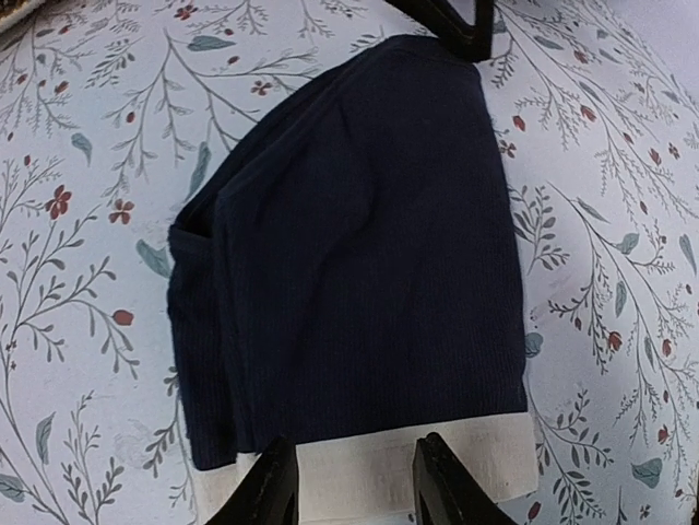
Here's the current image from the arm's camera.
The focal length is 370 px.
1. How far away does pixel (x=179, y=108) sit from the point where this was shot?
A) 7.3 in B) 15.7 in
A
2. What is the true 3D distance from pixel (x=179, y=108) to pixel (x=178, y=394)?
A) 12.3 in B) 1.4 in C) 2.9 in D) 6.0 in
D
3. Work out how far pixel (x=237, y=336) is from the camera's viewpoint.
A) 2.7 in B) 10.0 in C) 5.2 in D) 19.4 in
C
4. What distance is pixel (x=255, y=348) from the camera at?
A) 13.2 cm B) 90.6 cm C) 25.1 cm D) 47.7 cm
A
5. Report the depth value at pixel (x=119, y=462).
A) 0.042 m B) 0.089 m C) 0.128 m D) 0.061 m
C
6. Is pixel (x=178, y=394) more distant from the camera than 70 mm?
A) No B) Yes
B
